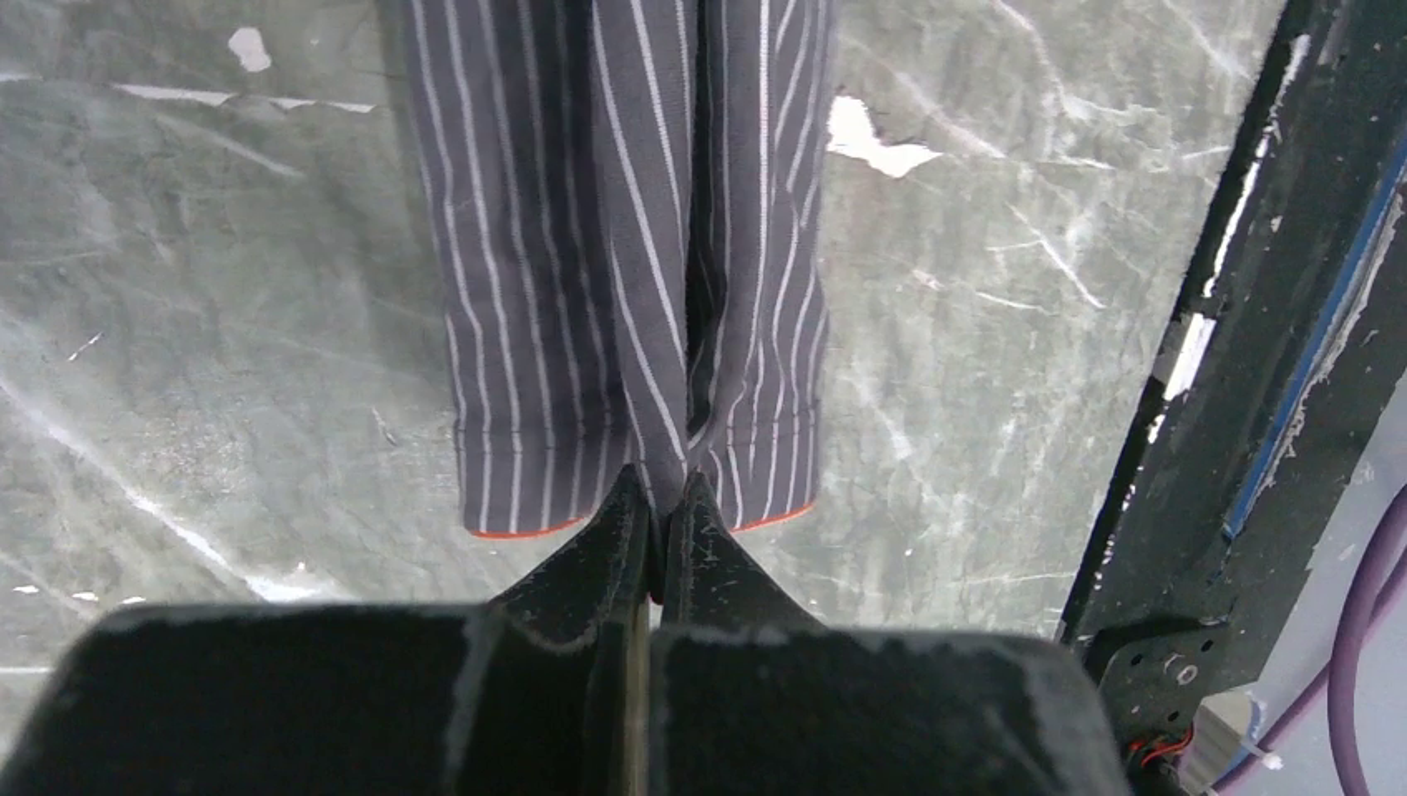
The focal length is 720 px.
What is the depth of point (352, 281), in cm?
15.2
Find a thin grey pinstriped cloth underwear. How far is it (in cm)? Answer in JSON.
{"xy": [623, 115], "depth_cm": 13.2}
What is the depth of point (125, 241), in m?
0.136
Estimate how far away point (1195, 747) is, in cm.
36.0
